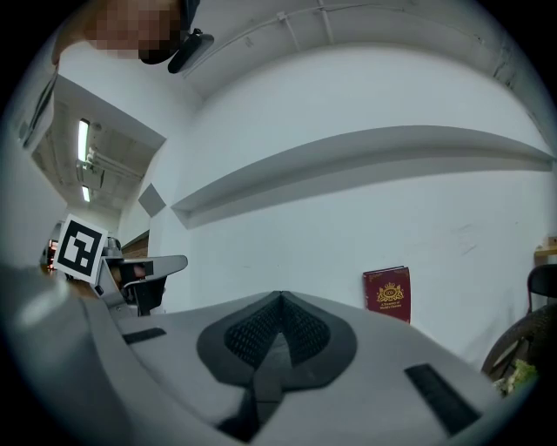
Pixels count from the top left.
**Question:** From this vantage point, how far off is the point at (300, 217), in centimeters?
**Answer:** 56.8 cm or so.

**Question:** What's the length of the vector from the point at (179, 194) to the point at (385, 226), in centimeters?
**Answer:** The distance is about 115.5 cm.

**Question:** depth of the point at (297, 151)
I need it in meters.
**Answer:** It's 0.484 m away.

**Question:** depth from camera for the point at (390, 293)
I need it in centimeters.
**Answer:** 33.4 cm or so.

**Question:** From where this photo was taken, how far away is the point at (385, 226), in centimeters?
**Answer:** It's roughly 42.8 cm from the lens.

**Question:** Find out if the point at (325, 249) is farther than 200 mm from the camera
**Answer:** Yes.

